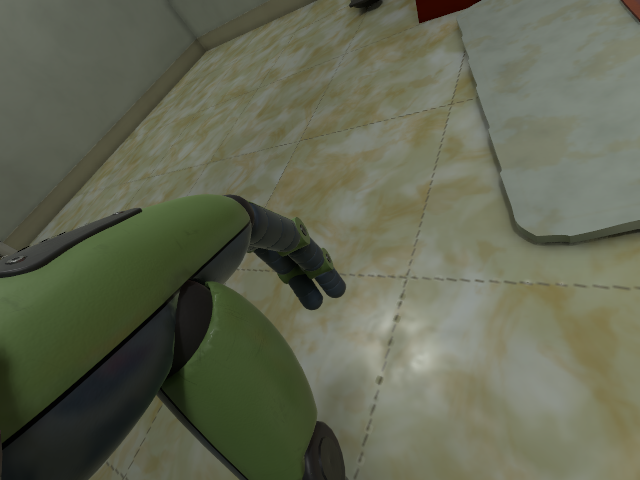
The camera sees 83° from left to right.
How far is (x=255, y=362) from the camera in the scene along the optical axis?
0.080m

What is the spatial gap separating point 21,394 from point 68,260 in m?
0.025

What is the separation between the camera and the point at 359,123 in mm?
860

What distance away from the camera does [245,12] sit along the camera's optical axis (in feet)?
6.433

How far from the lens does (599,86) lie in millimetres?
545

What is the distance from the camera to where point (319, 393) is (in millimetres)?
500

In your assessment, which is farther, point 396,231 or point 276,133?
point 276,133

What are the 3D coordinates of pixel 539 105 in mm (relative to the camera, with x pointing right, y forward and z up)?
(355, 582, 217)

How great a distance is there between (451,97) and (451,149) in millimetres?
159

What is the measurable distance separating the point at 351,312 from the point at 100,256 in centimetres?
50.5

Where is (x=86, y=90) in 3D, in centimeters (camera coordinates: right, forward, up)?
(-123.9, 191.3, 79.3)

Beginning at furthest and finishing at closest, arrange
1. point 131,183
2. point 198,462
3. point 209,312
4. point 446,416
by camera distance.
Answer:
1. point 131,183
2. point 198,462
3. point 446,416
4. point 209,312

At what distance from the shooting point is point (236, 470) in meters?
0.086

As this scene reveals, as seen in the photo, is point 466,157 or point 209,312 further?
point 466,157

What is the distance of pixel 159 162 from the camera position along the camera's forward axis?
4.893ft

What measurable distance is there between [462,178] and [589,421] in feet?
1.225

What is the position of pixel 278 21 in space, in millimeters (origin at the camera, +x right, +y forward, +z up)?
(-212, 1842, 1116)

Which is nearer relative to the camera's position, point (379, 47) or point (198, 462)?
point (198, 462)

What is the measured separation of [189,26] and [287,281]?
2577mm

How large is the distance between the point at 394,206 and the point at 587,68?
372 mm

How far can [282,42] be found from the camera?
1586 mm

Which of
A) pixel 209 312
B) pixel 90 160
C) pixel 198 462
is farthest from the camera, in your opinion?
pixel 90 160

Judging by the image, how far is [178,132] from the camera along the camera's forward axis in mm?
1604
